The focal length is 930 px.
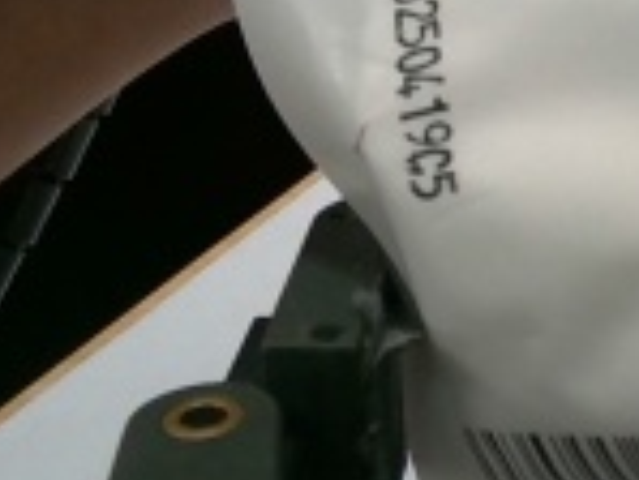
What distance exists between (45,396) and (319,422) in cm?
35.1

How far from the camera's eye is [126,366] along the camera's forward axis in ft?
1.315

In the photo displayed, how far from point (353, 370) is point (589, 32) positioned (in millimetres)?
33

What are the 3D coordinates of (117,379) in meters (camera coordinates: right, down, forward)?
(-0.078, 0.056, 0.395)

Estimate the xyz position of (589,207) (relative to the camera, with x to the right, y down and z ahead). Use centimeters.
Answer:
(2.1, -0.2, 7.0)

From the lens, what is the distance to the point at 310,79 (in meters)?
0.080

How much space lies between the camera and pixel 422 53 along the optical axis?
0.075 meters

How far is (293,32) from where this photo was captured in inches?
3.16

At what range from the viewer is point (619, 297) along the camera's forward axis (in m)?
0.070

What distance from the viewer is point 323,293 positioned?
0.275 ft

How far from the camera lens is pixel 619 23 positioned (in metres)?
0.067

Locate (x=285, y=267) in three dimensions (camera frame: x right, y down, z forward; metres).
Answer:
(-0.013, 0.012, 0.420)

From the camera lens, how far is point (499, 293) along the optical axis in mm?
74

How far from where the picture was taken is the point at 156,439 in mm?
72
